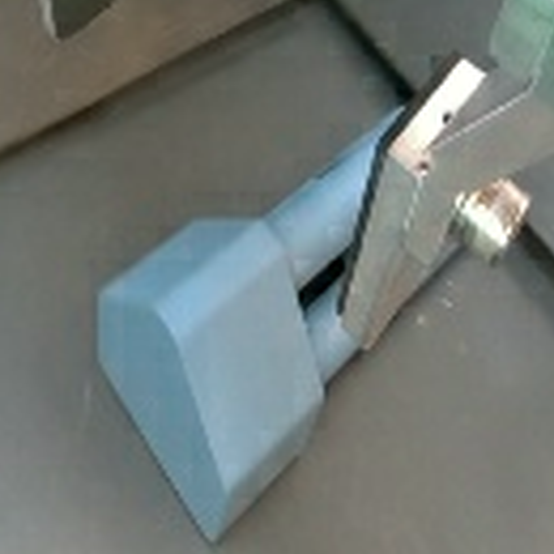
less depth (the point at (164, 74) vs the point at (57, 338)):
point at (57, 338)
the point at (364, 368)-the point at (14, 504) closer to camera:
point at (14, 504)
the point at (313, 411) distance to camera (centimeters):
20.6
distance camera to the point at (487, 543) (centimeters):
23.1
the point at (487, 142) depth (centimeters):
10.1
